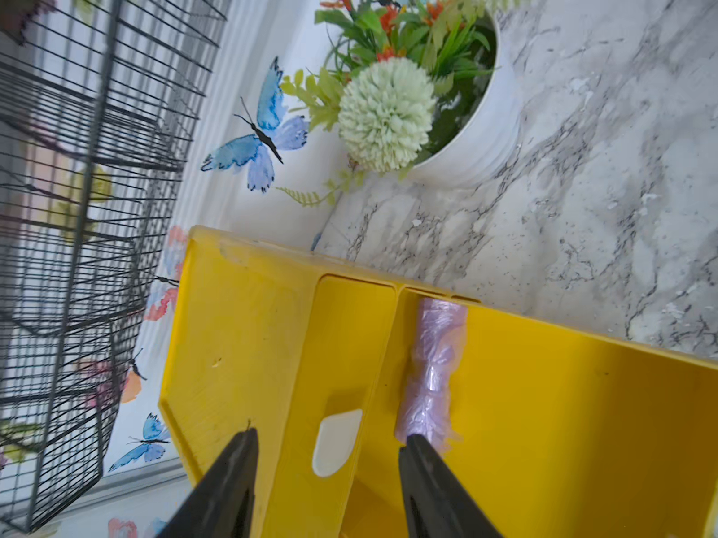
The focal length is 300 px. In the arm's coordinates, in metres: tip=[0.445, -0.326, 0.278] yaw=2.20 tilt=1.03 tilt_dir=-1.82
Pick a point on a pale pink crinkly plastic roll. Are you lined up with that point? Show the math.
Pale pink crinkly plastic roll: at (441, 331)
Where the gripper would land if lowered straight down: (511, 395)
Offset right in the picture ≈ -0.030 m
Offset up in the picture ≈ 0.043 m
Picture right, in the arm's axes = (cos(yaw), sin(yaw)) = (cos(2.20), sin(2.20)) = (-0.589, 0.808)
Picture up, in the arm's axes = (-sin(yaw), cos(yaw)) = (-0.808, -0.589)
Move = offset right × picture right + offset up × picture up = -0.030 × (-0.589, 0.808) + 0.043 × (-0.808, -0.589) = (-0.017, -0.050) m
Goal = tip + move = (0.445, -0.326) + (-0.017, -0.050) = (0.428, -0.376) m
Length of the move = √((-0.017)² + (-0.050)²) = 0.053 m
Lined up (within 0.02 m)? 0.053 ≥ 0.02, so no
